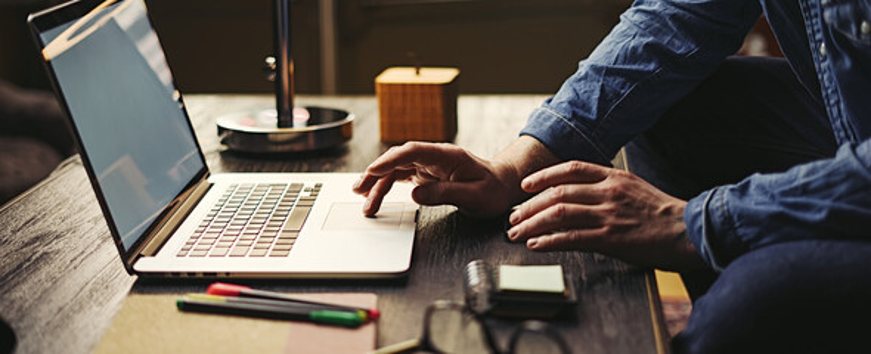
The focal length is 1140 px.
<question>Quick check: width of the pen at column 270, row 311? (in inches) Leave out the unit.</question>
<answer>0.4</answer>
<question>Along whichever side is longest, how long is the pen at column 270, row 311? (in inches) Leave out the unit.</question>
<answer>5.9</answer>
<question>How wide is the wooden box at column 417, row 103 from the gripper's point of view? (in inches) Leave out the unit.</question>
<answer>3.9</answer>
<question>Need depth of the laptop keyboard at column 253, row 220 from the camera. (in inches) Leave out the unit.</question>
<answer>43.1</answer>
